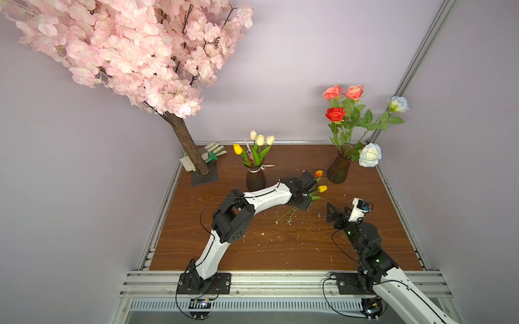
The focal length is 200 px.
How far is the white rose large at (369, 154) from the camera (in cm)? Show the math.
True size ≈ 8.9 cm
Edges: (369, 142), (369, 167)
Apparent size = 167 - 142 = 25 px
Depth = focal length * true size / apparent size = 200 * 8.9 / 25 = 71.2 cm
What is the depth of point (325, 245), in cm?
84.0
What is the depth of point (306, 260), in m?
0.80
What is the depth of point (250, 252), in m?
0.83
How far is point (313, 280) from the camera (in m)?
0.77
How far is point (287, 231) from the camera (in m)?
0.88
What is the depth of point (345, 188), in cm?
102.2
